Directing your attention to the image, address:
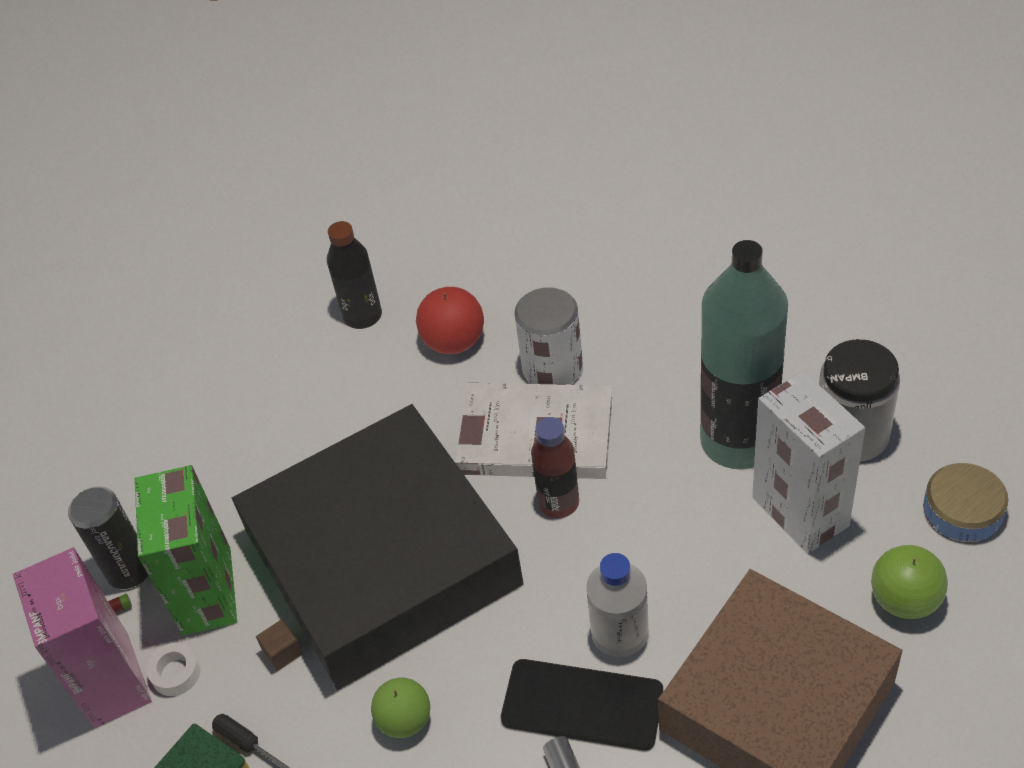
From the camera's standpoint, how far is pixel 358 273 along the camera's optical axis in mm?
1737

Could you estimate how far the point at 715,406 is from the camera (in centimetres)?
155.1

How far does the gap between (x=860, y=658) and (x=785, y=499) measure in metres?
0.203

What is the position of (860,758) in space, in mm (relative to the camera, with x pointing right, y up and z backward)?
(340, -366, -1396)

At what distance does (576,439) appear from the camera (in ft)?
5.386

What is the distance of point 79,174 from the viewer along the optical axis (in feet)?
6.721

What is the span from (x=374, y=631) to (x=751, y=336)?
1.594 ft

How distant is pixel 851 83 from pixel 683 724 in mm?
1028

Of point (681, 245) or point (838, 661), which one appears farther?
point (681, 245)

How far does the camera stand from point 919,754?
4.570ft

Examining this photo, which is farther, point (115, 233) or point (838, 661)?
point (115, 233)

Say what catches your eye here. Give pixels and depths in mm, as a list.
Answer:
- block (279, 645): 1499 mm
- box (185, 550): 1437 mm

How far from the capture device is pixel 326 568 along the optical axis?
150.4 cm

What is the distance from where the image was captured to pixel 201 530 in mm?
1466

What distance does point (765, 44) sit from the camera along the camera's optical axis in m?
2.083

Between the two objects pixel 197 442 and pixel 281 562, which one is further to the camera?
pixel 197 442

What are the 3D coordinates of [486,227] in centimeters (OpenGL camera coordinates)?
(-3.4, 20.8, -190.3)

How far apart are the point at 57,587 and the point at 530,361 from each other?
0.592 meters
